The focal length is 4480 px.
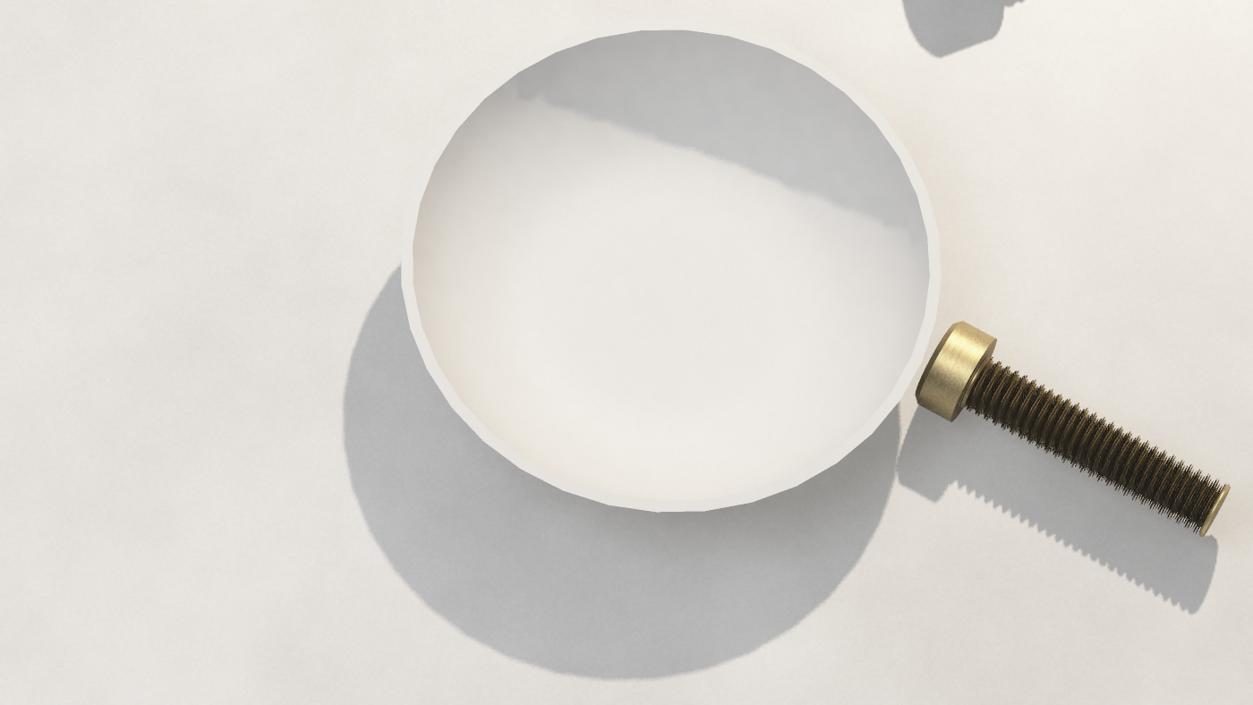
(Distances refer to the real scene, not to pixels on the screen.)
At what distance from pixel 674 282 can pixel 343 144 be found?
3.85 inches

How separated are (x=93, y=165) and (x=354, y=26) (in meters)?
0.081

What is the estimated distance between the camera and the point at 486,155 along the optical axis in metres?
1.181

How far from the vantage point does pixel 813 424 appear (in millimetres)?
1160

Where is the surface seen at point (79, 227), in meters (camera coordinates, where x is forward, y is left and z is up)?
(1.191, 0.146, 0.033)

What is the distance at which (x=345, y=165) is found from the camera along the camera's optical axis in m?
1.200

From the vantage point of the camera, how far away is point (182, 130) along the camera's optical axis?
120.3 cm

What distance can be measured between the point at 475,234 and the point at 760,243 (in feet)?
0.249

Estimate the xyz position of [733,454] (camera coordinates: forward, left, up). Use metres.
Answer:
(1.160, -0.028, -0.026)

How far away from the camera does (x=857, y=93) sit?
1.178 metres

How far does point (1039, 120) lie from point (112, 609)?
0.927ft

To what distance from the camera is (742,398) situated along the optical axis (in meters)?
1.172

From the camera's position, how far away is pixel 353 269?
1188 mm

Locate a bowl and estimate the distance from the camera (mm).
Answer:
[670, 266], 1187 mm

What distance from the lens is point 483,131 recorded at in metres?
1.179

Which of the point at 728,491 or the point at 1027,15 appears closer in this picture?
the point at 728,491
